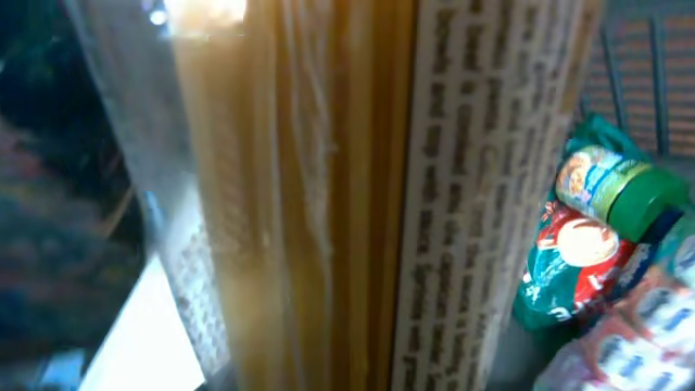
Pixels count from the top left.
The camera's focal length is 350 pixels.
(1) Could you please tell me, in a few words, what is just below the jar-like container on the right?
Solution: A red and green packet
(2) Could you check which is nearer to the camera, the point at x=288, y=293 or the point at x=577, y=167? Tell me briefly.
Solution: The point at x=288, y=293 is closer to the camera.
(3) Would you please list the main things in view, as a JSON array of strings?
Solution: ["large yellow-brown item with printed text", "jar-like container", "shiny packet", "pinkish plastic-wrapped items", "grey slatted basket wall"]
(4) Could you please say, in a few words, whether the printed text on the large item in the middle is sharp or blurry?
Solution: It is blurry
